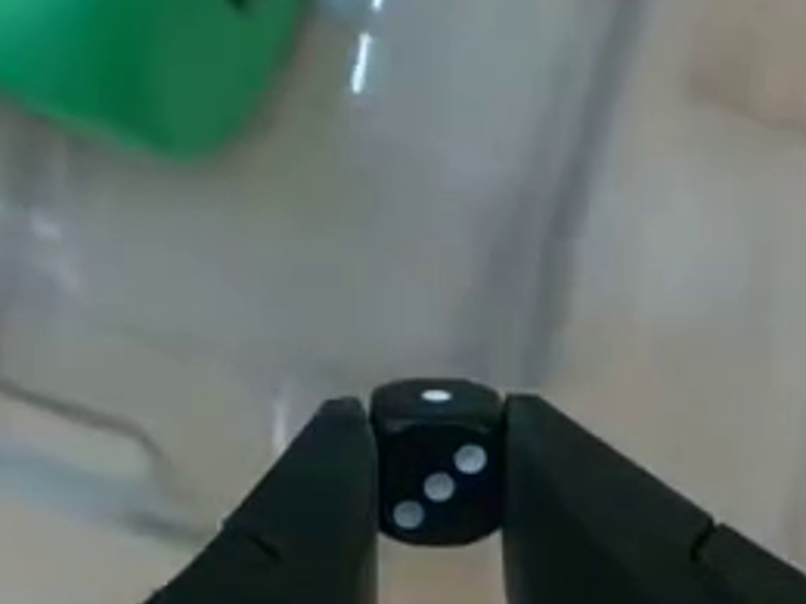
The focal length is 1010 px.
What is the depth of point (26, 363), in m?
0.25
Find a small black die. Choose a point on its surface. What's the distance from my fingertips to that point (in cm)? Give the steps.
Where the fingertips would meet: at (443, 434), depth ~ 11.0 cm
Small black die: at (435, 416), depth ~ 10.0 cm
Ahead = object depth - fingertip depth = 10.0 - 11.0 = -1.0 cm
Right of the fingertips ~ -0.2 cm
Down from the fingertips ~ -0.3 cm
Straight-line distance = sqrt(ahead**2 + right**2 + down**2) = sqrt((-1.0)**2 + (-0.2)**2 + (-0.3)**2) = 1.1 cm
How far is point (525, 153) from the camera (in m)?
0.23
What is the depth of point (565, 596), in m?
0.08
